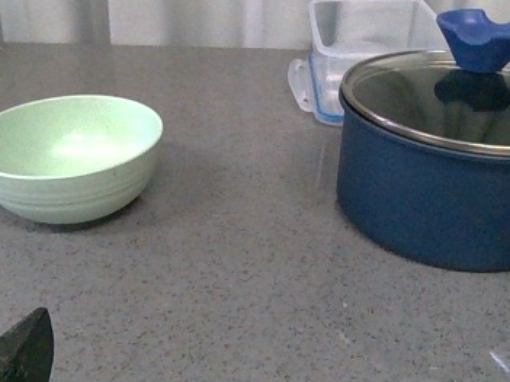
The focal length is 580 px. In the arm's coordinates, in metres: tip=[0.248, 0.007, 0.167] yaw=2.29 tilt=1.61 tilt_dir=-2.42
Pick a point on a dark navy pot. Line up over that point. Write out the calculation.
Dark navy pot: pixel (477, 160)
Where the gripper would land: below the image
Offset right in the image ≈ 0.122 m
Offset up in the image ≈ 0.209 m
Image right, in the arm's axes = (cos(yaw), sin(yaw)) = (cos(2.29), sin(2.29)) = (-0.659, 0.752)
Image up, in the arm's axes = (-sin(yaw), cos(yaw)) = (-0.752, -0.659)
Move = offset right × image right + offset up × image up = 0.122 × (-0.659, 0.752) + 0.209 × (-0.752, -0.659) = (-0.238, -0.046) m
Goal = tip + move = (0.248, 0.007) + (-0.238, -0.046) = (0.010, -0.039) m
Length of the move = √((-0.238)² + (-0.046)²) = 0.242 m
Lined up before moving (within 0.02 m)? 0.242 ≥ 0.02, so no
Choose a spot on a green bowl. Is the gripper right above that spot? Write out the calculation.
Green bowl: pixel (64, 157)
Where the gripper would land: below the image
Offset right in the image ≈ -0.145 m
Offset up in the image ≈ 0.334 m
Image right, in the arm's axes = (cos(yaw), sin(yaw)) = (cos(2.29), sin(2.29)) = (-0.659, 0.752)
Image up, in the arm's axes = (-sin(yaw), cos(yaw)) = (-0.752, -0.659)
Move = offset right × image right + offset up × image up = -0.145 × (-0.659, 0.752) + 0.334 × (-0.752, -0.659) = (-0.156, -0.329) m
Goal = tip + move = (0.248, 0.007) + (-0.156, -0.329) = (0.092, -0.322) m
Length of the move = √((-0.156)² + (-0.329)²) = 0.364 m
Lined up (within 0.02 m)? 0.364 ≥ 0.02, so no
